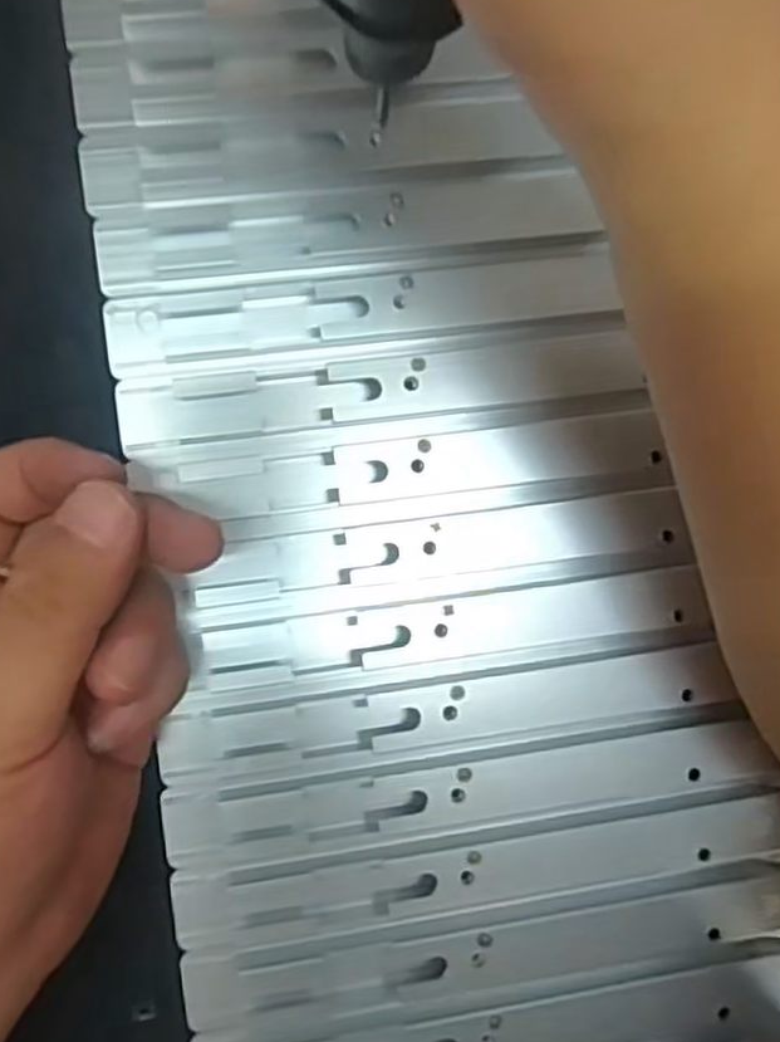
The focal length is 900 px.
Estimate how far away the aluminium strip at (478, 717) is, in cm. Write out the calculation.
Edges: (161, 740), (730, 687)
Real size ≈ 17.8 cm
Apparent size = sqrt((730 - 161)^2 + (740 - 687)^2) = 571 px
Depth = focal length * real size / apparent size = 900 * 17.8 / 571 = 28.1 cm
